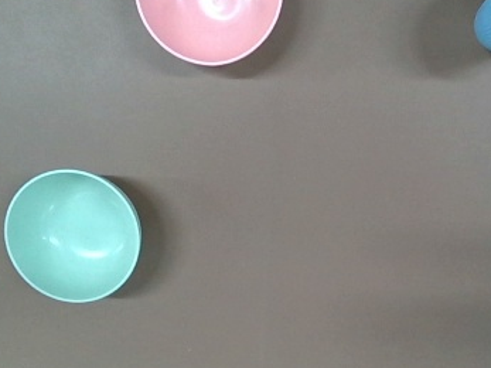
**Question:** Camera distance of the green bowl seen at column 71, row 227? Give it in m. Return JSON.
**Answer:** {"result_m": 0.583}

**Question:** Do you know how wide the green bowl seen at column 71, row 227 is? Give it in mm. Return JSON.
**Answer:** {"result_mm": 131}

